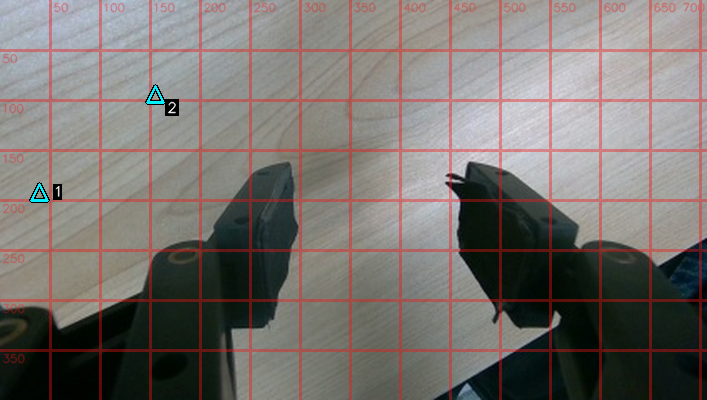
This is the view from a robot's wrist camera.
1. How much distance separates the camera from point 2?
0.126 m
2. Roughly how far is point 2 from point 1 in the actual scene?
0.054 m
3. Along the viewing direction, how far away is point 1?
0.127 m
